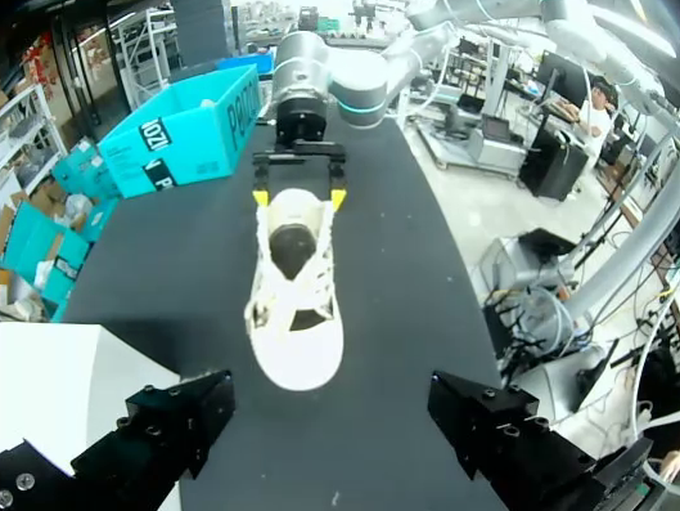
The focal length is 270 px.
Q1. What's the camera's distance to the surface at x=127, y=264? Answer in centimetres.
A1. Maybe 34.5 cm.

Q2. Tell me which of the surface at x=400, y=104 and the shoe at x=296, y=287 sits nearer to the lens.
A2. It looks like the shoe at x=296, y=287 is nearer.

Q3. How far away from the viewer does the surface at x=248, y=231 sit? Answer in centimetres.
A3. Roughly 39.4 cm from the viewpoint.

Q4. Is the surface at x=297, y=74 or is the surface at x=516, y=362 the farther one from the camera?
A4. The surface at x=516, y=362 is farther.

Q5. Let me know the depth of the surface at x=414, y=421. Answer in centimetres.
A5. Roughly 23.9 cm from the viewpoint.

